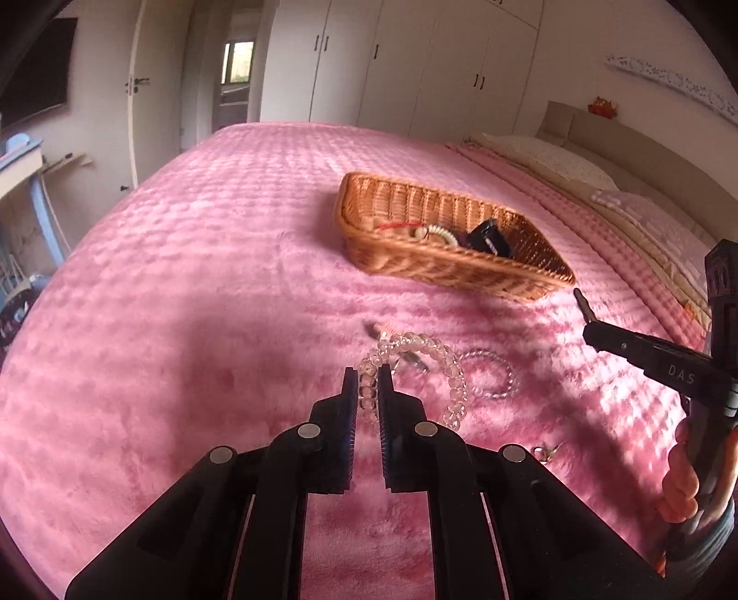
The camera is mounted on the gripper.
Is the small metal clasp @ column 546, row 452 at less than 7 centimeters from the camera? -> no
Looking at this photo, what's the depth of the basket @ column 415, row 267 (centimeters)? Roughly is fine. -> 28 centimeters
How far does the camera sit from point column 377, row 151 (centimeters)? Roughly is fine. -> 80 centimeters
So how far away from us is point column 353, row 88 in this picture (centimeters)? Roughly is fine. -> 157 centimeters
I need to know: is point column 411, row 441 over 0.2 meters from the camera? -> no
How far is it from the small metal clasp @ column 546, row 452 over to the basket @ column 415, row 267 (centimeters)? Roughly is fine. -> 21 centimeters
